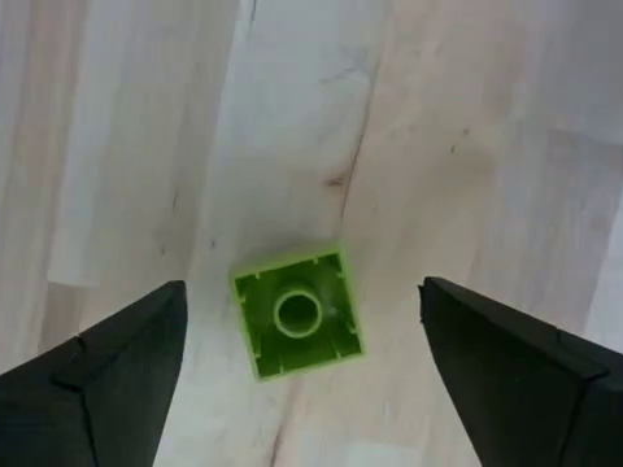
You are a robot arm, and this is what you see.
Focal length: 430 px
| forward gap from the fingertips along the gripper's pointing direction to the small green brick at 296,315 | 9 mm |
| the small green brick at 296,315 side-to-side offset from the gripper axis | left 5 mm |
